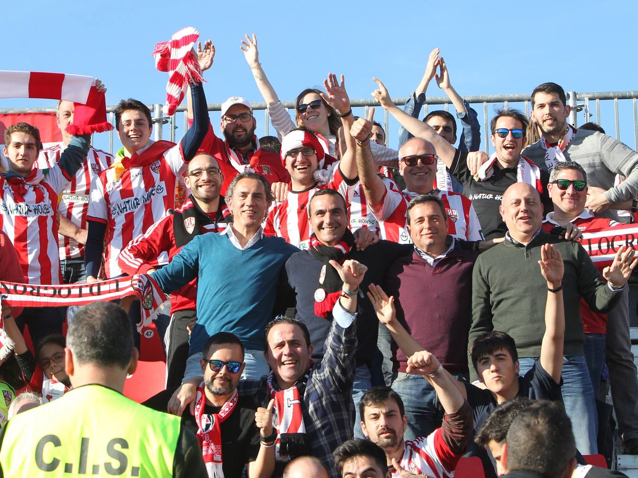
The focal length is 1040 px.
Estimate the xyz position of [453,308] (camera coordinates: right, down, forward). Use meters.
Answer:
(0.87, 0.45, 6.77)

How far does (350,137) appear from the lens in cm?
750

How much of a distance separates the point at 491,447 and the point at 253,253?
2.90m

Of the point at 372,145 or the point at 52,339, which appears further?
the point at 372,145

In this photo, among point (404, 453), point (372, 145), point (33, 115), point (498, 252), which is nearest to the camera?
point (404, 453)

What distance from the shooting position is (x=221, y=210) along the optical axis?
7.99m

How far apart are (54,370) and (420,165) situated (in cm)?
307

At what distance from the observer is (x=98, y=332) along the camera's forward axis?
3.66 meters

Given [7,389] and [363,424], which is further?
[7,389]

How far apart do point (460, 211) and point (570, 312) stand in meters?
1.42

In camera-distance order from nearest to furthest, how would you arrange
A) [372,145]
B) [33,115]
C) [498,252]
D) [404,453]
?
[404,453] < [498,252] < [372,145] < [33,115]

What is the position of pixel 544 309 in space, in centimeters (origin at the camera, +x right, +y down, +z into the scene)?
(143, 45, 665)

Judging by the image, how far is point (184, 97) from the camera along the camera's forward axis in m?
12.8

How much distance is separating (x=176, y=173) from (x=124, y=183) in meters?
0.48

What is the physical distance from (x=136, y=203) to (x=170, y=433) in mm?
5688

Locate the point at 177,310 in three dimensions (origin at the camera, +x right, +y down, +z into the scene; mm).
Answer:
(-1037, 524, 7605)

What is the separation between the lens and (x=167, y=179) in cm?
919

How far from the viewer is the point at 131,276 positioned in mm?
7522

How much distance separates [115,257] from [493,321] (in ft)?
11.5

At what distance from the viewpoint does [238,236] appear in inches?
283

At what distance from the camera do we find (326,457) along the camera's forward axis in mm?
5986

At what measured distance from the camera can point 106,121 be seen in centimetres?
995

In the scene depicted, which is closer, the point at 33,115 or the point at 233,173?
the point at 233,173
